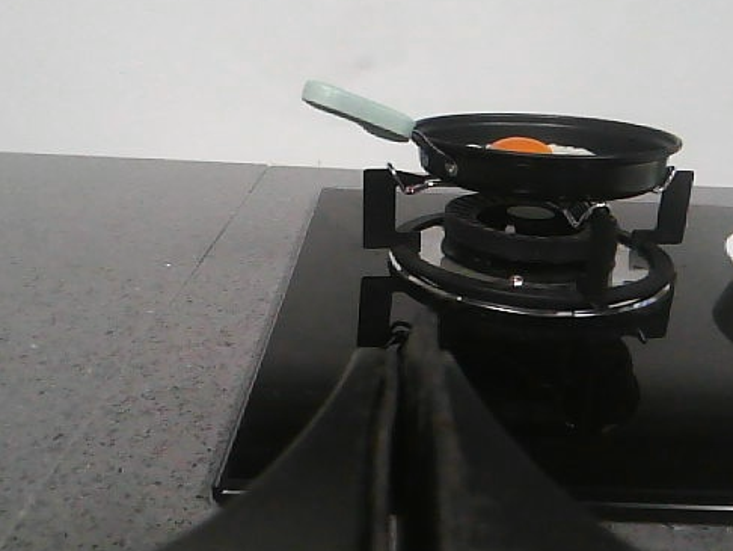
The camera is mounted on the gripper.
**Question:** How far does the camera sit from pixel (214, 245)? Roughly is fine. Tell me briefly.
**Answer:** 0.50 m, roughly.

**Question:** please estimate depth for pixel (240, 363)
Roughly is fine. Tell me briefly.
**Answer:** I'd say 0.35 m.

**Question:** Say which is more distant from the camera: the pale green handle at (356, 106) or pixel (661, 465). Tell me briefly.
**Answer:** The pale green handle at (356, 106) is farther.

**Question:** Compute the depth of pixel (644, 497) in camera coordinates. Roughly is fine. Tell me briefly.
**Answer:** Looks like 0.26 m.

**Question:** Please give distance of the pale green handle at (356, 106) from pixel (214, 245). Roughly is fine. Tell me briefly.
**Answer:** They're about 0.18 m apart.

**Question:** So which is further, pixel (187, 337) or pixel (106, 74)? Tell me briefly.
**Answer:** That's pixel (106, 74).

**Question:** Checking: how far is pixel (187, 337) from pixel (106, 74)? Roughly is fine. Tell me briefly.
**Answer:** About 0.41 m apart.

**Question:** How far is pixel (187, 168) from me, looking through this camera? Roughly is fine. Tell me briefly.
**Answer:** 0.70 m from the camera.

